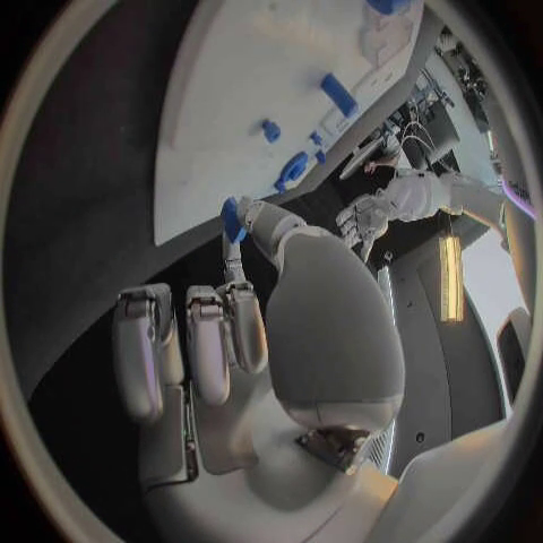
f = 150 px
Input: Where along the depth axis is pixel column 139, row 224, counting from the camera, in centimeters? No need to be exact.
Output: 11 cm
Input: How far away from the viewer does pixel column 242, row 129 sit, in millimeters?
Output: 97 mm
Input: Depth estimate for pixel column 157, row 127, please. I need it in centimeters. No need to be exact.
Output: 7 cm
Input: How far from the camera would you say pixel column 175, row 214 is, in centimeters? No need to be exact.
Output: 14 cm
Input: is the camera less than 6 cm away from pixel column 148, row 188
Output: No
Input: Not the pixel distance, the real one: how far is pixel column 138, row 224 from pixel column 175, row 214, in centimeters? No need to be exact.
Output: 4 cm
